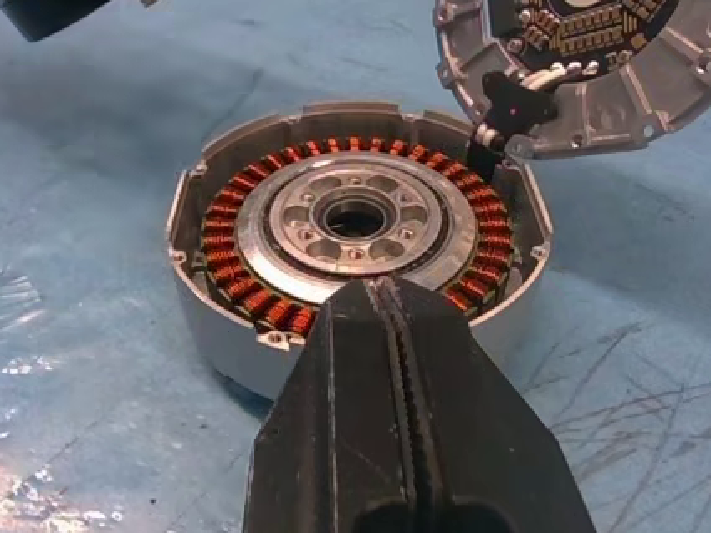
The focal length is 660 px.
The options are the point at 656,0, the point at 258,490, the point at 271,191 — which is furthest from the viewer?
the point at 271,191

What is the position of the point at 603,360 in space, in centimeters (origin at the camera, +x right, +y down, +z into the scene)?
(6.4, 2.4, 17.9)

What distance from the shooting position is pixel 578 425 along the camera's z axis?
165 millimetres

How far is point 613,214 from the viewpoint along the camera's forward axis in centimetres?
21.9

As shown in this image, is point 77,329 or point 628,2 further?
point 77,329

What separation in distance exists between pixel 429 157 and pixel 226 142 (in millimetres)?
60

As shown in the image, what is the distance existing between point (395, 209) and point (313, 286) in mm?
34

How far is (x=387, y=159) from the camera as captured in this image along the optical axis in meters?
0.191

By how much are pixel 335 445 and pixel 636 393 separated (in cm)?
12.9

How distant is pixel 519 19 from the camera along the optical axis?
185 mm

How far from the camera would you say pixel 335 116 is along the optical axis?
0.202 m

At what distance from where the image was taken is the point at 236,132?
191 millimetres

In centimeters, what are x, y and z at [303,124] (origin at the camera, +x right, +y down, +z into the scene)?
(-1.6, -4.4, 20.0)

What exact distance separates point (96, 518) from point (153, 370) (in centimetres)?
4.0

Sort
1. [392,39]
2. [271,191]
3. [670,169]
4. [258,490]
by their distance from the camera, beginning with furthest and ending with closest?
[392,39], [670,169], [271,191], [258,490]

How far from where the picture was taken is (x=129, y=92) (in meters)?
0.271

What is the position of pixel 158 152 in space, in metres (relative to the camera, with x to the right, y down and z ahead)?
(-0.074, -0.042, 0.240)

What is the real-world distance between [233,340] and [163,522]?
0.139ft

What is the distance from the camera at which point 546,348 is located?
0.594ft

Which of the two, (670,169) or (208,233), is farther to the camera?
(670,169)

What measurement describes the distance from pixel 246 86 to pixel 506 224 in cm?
14.6

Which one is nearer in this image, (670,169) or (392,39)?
(670,169)

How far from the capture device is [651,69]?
15.6 centimetres
